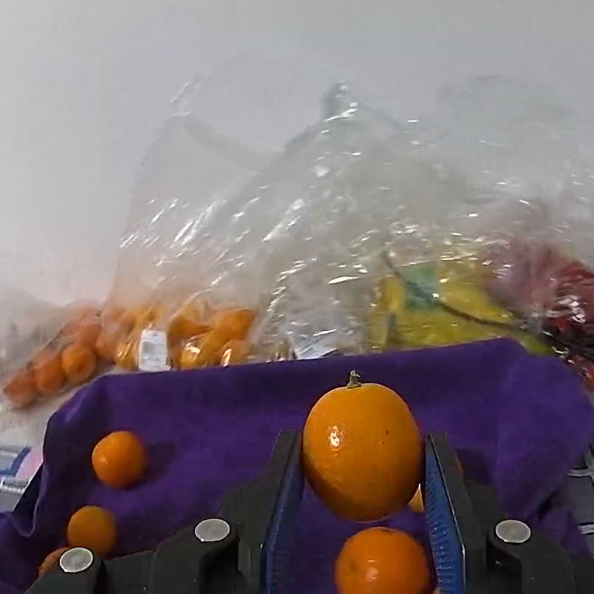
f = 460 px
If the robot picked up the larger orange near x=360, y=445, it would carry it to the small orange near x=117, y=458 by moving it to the left in the frame.
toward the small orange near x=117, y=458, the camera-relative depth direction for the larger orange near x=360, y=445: farther
